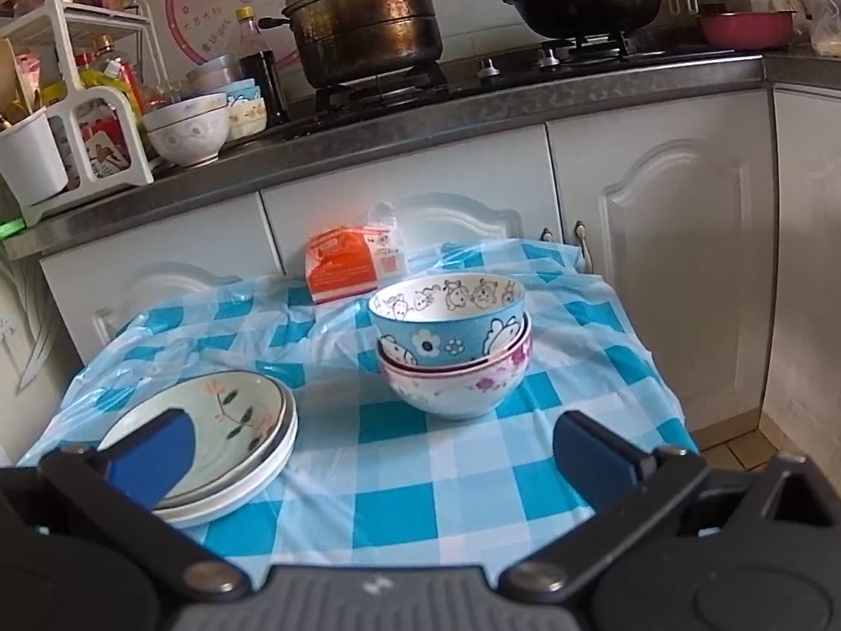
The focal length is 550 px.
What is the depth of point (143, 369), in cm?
58.7
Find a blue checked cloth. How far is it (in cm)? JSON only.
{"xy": [381, 483], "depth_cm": 35.1}
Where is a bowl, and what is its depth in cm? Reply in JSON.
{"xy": [459, 299], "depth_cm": 44.7}
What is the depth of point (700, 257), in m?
0.738
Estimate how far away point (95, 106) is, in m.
0.651
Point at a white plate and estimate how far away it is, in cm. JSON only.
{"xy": [233, 409], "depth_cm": 42.8}
